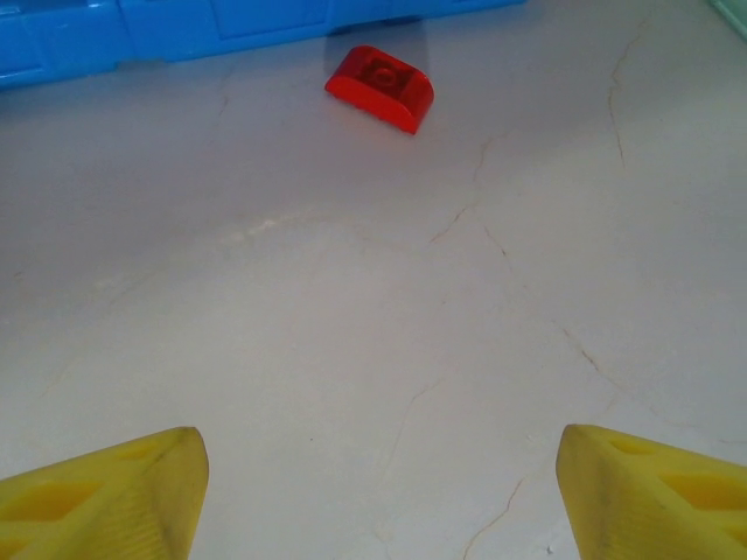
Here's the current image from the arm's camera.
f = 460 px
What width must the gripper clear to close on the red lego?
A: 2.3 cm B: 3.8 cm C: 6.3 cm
B: 3.8 cm
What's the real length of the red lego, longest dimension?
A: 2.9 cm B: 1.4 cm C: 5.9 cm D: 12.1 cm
C: 5.9 cm
